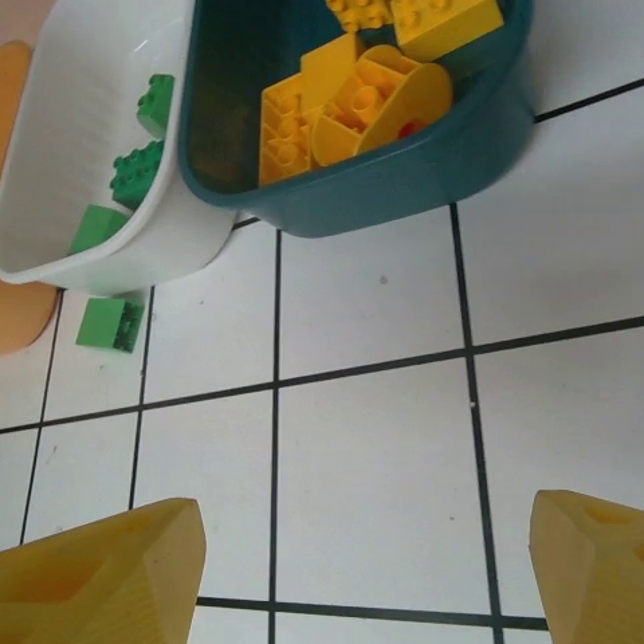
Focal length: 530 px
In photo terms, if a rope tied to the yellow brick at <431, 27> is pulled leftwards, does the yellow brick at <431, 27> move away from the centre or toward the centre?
Toward the centre
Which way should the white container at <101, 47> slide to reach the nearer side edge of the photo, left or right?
Left
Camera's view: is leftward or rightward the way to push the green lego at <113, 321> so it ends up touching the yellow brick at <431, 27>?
Rightward
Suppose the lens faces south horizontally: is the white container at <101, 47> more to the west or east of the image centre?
East
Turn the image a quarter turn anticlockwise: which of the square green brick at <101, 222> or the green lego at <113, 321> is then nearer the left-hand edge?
The square green brick
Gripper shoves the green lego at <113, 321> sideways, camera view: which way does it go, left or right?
Left
